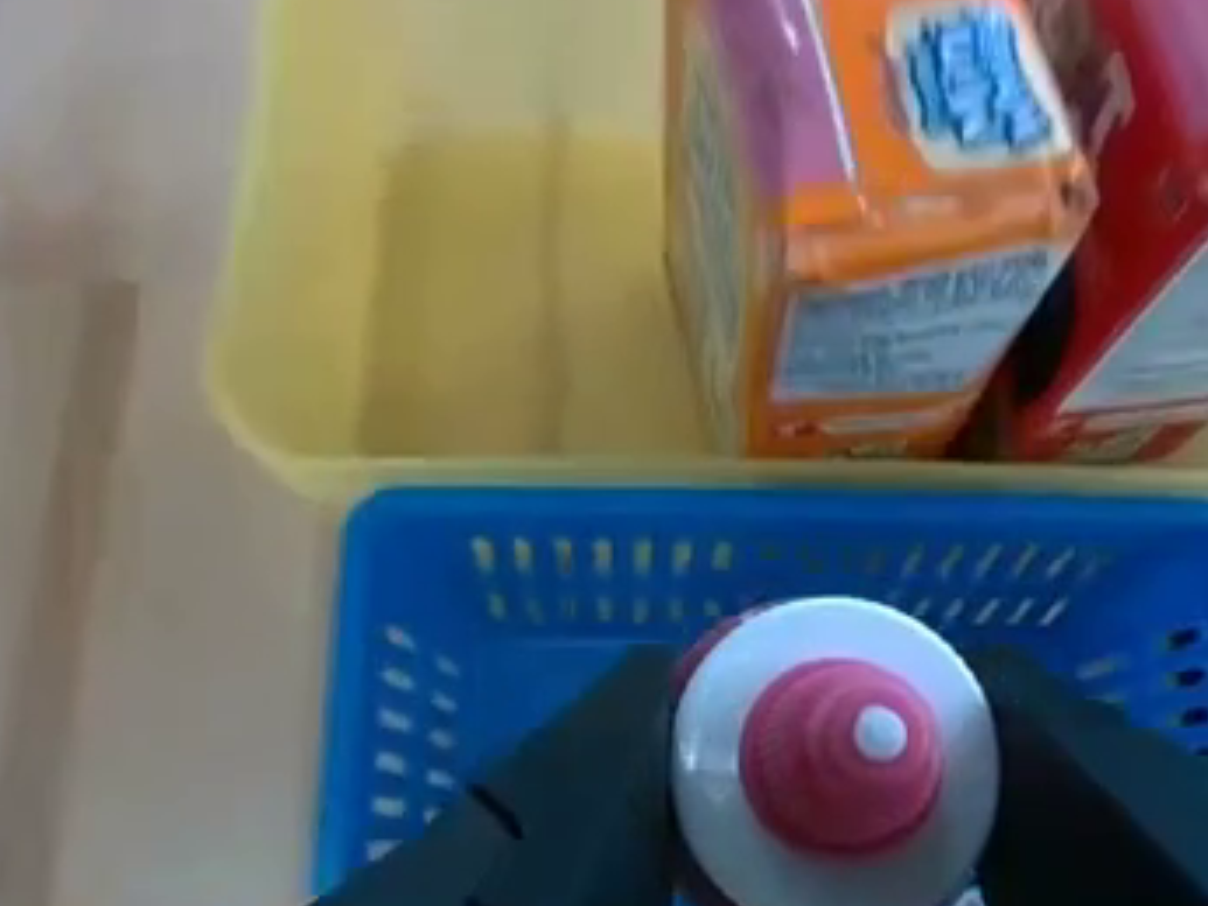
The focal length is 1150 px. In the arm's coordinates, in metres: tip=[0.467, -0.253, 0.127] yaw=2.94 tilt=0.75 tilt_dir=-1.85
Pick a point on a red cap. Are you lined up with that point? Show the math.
Red cap: at (810, 757)
Where the gripper would land if lowered straight down: (846, 705)
Gap right in the picture ≈ -0.006 m
Gap up in the picture ≈ -0.009 m
Picture right, in the arm's axes = (cos(yaw), sin(yaw)) = (cos(2.94), sin(2.94)) = (-0.980, 0.200)
Picture up, in the arm's axes = (-sin(yaw), cos(yaw)) = (-0.200, -0.980)
Move = gap right × picture right + gap up × picture up = -0.006 × (-0.980, 0.200) + (-0.009) × (-0.200, -0.980) = (0.008, 0.008) m
Goal = tip + move = (0.467, -0.253) + (0.008, 0.008) = (0.475, -0.245) m
Length of the move = √(0.008² + 0.008²) = 0.011 m
Lined up (within 0.02 m)? 0.011 < 0.02, so yes
